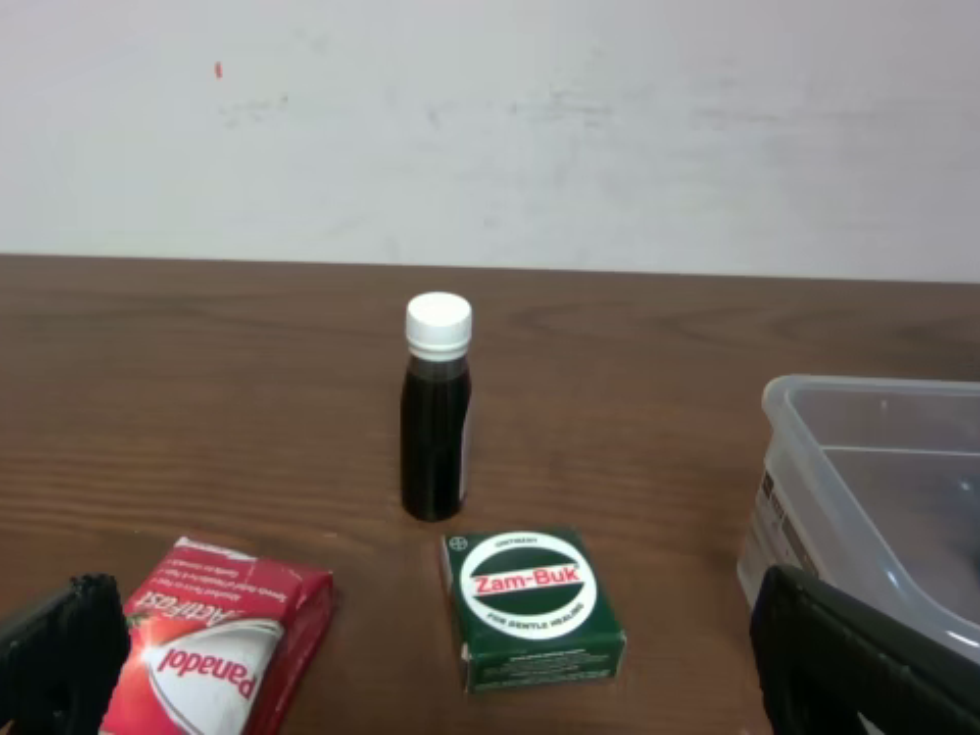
Query: Out of the container at (915, 466) and the green Zam-Buk box at (537, 631), which is farther from where the gripper's fingertips are?
A. the green Zam-Buk box
B. the container
Result: B. the container
Query: The white cap at (439, 315) is the destination. Which way should the container at (915, 466) be pushed: left or right?
A. left
B. right
Result: A. left
